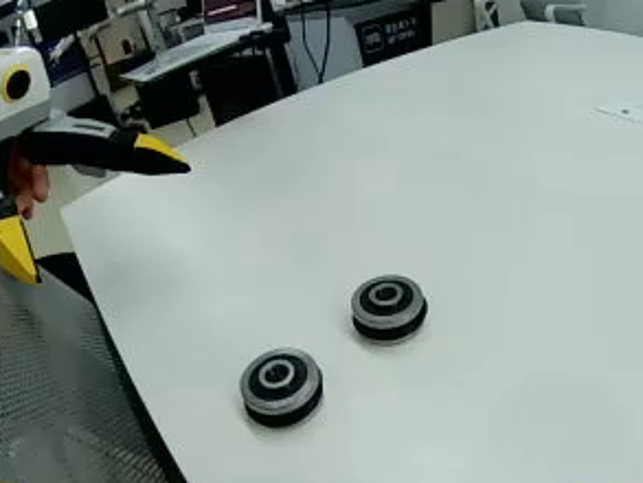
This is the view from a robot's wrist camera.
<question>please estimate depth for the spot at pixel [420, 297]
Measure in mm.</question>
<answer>259 millimetres</answer>
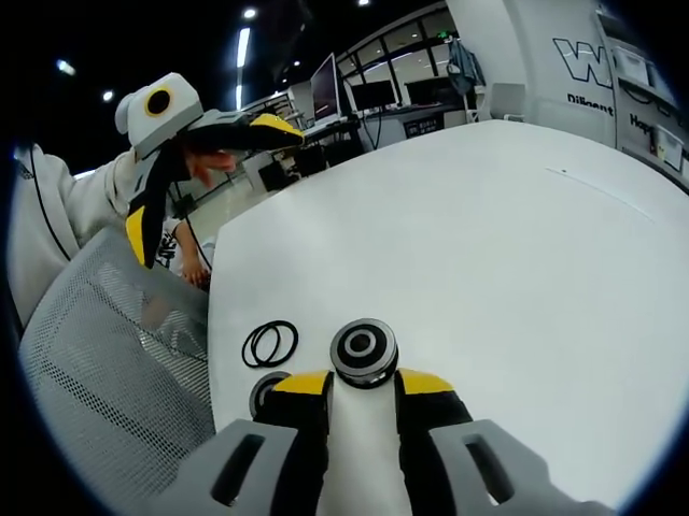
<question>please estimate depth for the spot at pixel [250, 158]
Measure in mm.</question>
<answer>3230 millimetres</answer>
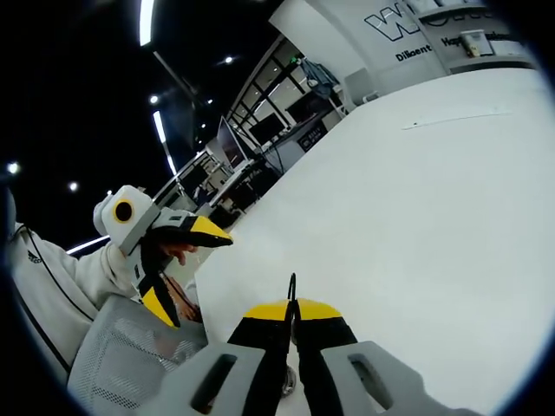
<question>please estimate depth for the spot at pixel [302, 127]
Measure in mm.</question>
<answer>2038 millimetres</answer>
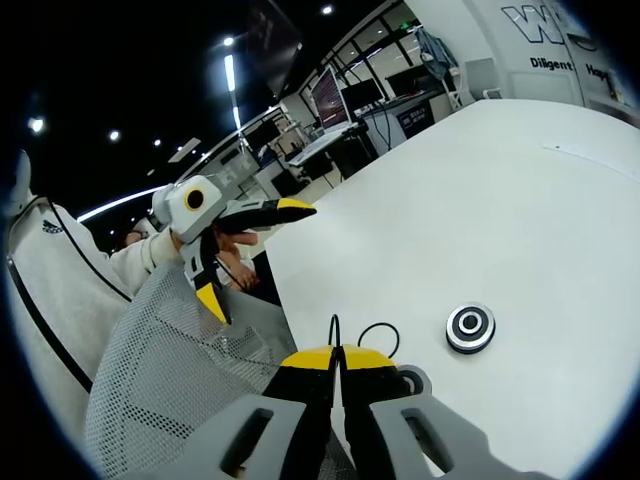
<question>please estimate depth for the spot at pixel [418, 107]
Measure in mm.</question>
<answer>1701 millimetres</answer>
